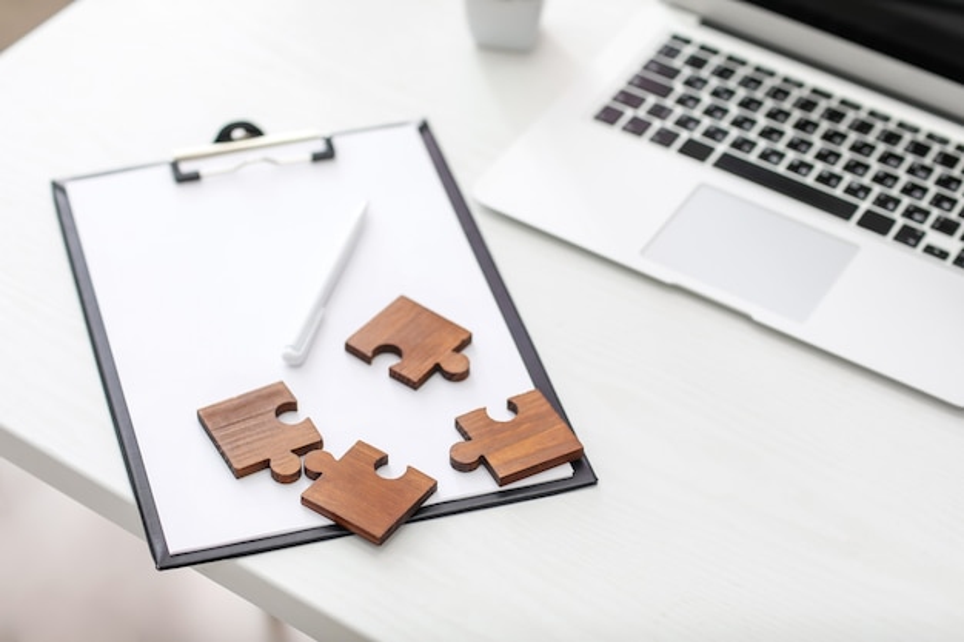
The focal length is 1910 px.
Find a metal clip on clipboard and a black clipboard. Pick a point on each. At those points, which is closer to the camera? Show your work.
Metal clip on clipboard: at (250, 151), depth: about 112.3 cm
Black clipboard: at (127, 334), depth: about 101.8 cm
Compare the depths: 101.8 < 112.3
Closer to the camera: black clipboard
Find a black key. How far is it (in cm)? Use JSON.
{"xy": [786, 185], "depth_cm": 112.2}
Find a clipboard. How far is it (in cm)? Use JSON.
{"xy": [251, 288], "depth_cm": 104.7}
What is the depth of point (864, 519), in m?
0.973
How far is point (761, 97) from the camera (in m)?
1.175
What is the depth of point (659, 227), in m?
1.099
